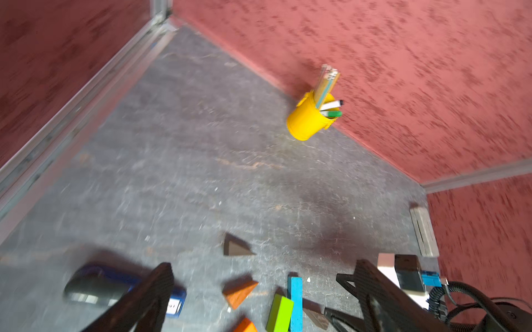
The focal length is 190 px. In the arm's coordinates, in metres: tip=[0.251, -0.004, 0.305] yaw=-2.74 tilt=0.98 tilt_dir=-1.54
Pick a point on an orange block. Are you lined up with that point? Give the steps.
Orange block: pixel (235, 295)
Where the gripper would land if lowered vertically: (186, 258)
Offset right in the image ≈ 0.085 m
Offset up in the image ≈ -0.056 m
Image right, in the arm's axes = (cos(yaw), sin(yaw)) = (cos(-2.74), sin(-2.74)) = (-0.920, -0.391)
Image up, in the arm's axes = (-sin(yaw), cos(yaw)) = (0.391, -0.920)
Move = offset right × image right + offset up × image up = 0.085 × (-0.920, -0.391) + (-0.056) × (0.391, -0.920) = (-0.100, 0.018) m
Target = tip + move = (0.251, -0.004) + (-0.100, 0.018) = (0.151, 0.014) m
Length of the move = √((-0.100)² + 0.018²) = 0.102 m
Lined up (within 0.02 m)? 0.102 ≥ 0.02, so no
